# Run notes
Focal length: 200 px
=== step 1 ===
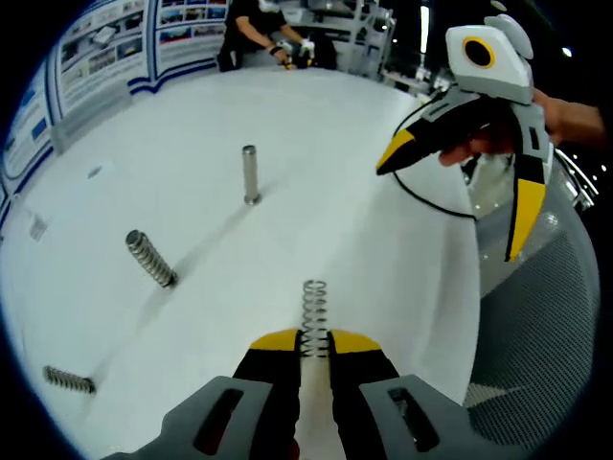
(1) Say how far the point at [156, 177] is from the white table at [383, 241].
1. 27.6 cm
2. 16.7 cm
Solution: 1. 27.6 cm
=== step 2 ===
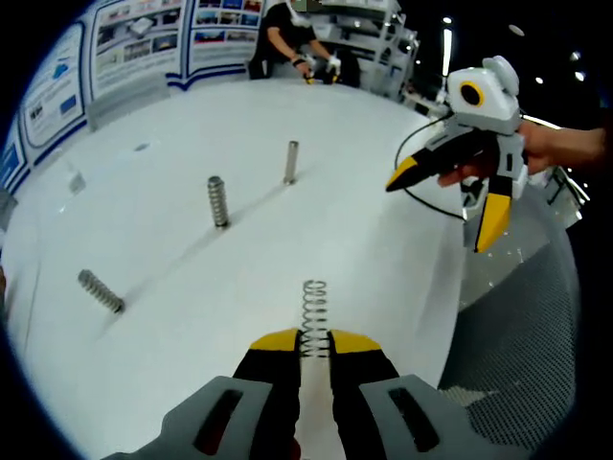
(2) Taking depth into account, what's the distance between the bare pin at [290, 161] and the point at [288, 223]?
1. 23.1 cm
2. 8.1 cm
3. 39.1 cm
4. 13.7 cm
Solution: 2. 8.1 cm
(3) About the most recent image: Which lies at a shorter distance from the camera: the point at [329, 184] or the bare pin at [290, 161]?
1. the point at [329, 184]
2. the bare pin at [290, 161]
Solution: 2. the bare pin at [290, 161]
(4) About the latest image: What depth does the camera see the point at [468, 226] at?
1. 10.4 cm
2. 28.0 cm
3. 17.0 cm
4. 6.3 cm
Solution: 2. 28.0 cm
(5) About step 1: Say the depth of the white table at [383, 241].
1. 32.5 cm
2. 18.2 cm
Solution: 2. 18.2 cm
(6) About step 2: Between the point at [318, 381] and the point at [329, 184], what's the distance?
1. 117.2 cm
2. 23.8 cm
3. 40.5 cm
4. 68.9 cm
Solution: 2. 23.8 cm
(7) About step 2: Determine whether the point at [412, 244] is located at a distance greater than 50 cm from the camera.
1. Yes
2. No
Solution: 2. No
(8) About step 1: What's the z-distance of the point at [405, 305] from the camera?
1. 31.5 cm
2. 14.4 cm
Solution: 2. 14.4 cm
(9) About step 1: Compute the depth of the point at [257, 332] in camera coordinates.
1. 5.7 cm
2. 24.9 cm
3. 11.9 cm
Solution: 3. 11.9 cm
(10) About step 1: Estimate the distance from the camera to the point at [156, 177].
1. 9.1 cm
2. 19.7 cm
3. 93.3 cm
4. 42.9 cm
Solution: 2. 19.7 cm
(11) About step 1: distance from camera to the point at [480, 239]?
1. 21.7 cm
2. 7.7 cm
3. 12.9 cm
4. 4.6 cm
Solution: 1. 21.7 cm
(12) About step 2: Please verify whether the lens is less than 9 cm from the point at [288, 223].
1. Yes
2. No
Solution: 2. No
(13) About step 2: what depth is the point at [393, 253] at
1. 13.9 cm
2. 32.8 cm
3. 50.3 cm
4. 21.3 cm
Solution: 4. 21.3 cm
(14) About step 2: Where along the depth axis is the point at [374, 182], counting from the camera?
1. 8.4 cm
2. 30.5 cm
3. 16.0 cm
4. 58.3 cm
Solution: 2. 30.5 cm
